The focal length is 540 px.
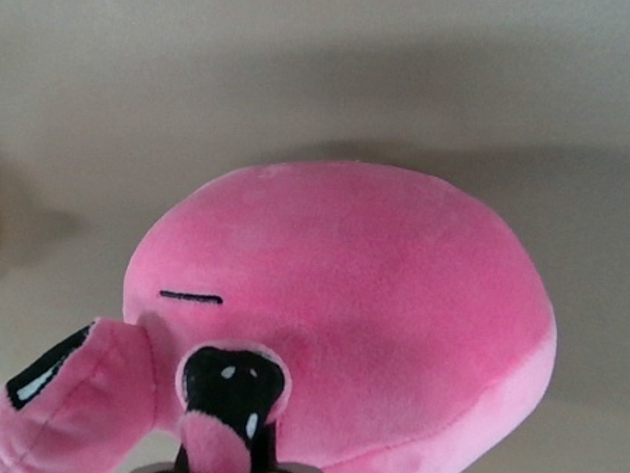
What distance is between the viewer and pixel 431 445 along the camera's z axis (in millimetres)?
173

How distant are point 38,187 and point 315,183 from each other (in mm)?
331

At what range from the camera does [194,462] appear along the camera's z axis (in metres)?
0.124

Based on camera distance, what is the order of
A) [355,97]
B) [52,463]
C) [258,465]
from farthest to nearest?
[355,97] > [52,463] > [258,465]

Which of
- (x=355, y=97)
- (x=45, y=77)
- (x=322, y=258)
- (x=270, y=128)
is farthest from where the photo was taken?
(x=45, y=77)

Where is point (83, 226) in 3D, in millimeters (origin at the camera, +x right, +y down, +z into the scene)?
(-197, -9, 447)

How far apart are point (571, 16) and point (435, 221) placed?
0.497 feet

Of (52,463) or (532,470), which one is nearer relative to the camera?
(52,463)

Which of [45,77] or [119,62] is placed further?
[45,77]

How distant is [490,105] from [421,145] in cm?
4.3

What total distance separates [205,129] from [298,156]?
0.232ft

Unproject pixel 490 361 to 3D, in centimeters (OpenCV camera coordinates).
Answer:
(6.0, 4.3, 19.1)

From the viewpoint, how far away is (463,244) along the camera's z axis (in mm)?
207

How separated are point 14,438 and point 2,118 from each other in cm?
37.4

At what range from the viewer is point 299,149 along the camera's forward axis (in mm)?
356

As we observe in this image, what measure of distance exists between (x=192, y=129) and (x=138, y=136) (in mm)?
50

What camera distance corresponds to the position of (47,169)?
44.0cm

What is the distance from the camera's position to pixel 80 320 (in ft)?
1.605

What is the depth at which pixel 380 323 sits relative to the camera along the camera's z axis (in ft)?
0.595

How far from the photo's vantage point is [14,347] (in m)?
0.540

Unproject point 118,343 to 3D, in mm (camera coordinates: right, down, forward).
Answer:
(-67, 36, 179)

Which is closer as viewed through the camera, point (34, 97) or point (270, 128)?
point (270, 128)

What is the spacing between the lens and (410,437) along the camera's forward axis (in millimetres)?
170
